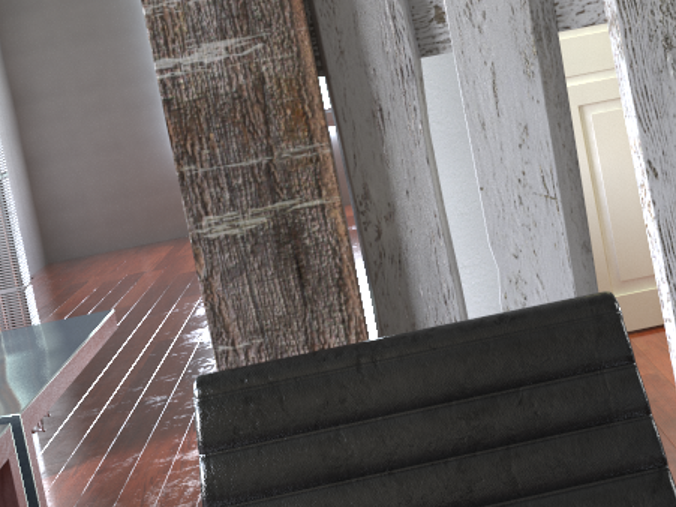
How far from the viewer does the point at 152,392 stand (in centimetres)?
595

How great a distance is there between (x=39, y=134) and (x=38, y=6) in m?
1.06

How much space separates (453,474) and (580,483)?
0.12 meters

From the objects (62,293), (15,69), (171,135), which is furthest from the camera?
(15,69)

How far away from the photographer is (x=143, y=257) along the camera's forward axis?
418 inches

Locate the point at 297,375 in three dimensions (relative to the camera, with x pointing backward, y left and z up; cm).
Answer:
(-129, 4, -11)

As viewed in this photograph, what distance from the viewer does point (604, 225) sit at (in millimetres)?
5110

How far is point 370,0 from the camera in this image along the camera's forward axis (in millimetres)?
1553

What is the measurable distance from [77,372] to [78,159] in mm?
8007

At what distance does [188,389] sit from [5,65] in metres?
6.15

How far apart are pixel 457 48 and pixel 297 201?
263 mm

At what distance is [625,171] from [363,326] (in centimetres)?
368

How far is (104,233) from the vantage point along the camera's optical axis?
11452 millimetres

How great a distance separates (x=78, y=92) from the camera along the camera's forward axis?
444 inches

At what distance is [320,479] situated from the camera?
1.29m

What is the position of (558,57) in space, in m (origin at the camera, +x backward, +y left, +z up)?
(-1.58, -0.27, 0.24)

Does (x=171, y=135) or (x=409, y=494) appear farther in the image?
(x=171, y=135)

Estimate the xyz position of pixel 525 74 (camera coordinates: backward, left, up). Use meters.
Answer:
(-1.57, -0.22, 0.21)

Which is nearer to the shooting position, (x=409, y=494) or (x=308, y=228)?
(x=409, y=494)

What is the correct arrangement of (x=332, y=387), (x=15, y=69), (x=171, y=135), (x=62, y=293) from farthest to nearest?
(x=15, y=69) → (x=62, y=293) → (x=171, y=135) → (x=332, y=387)

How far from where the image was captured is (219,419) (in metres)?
1.29

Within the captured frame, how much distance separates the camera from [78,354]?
3622 millimetres

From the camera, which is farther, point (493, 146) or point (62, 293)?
point (62, 293)
